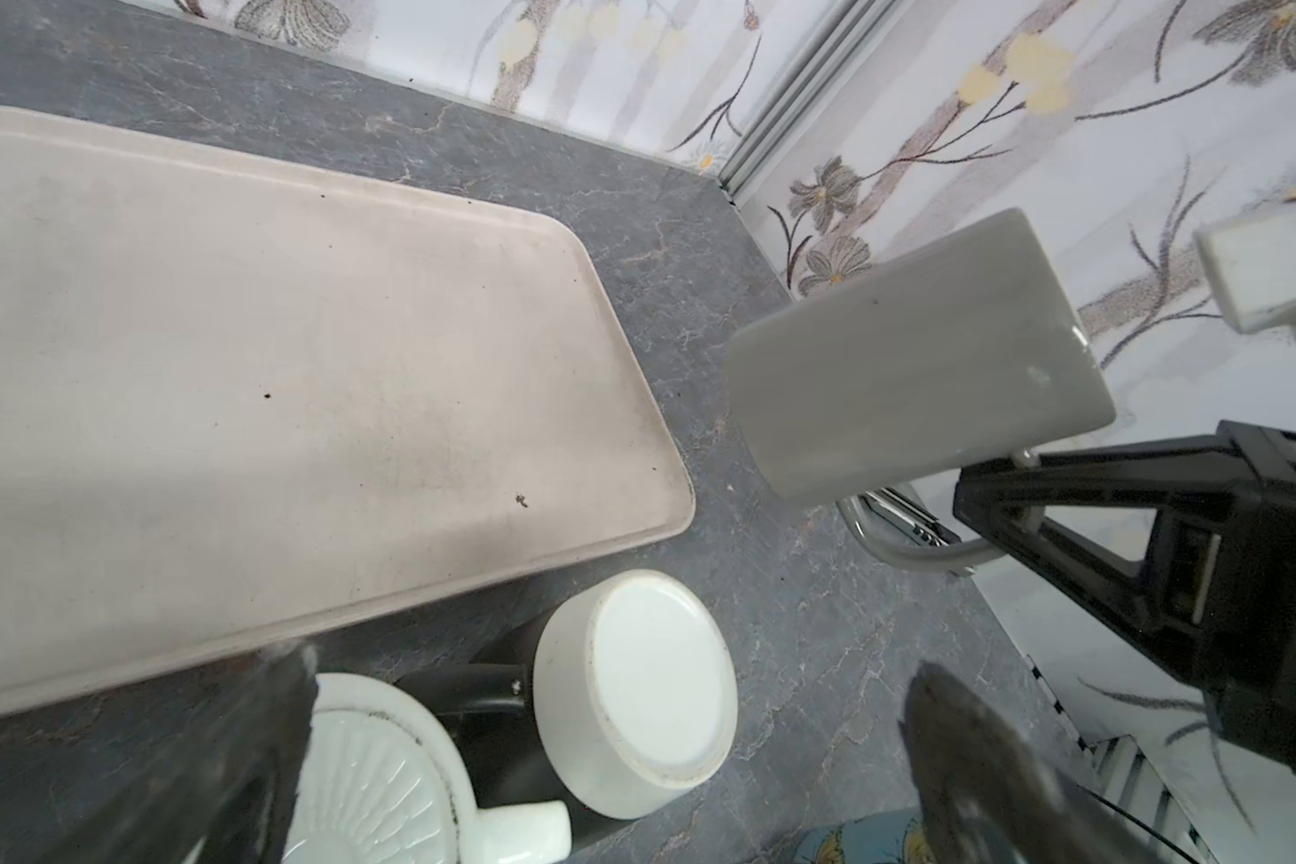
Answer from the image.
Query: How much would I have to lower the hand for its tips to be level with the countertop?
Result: The drop is 19.5 cm.
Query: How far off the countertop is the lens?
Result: The camera is at 28.2 cm.
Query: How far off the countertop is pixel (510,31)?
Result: Its height is 5.4 cm.
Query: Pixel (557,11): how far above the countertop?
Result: It's 8.7 cm up.
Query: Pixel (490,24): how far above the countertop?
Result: It's 5.3 cm up.
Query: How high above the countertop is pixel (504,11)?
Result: It's 6.8 cm up.
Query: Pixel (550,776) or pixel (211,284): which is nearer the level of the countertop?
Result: It's pixel (211,284).
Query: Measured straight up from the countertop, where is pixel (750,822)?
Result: Its height is 0.0 cm.
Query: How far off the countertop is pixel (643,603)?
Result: It's 10.2 cm up.
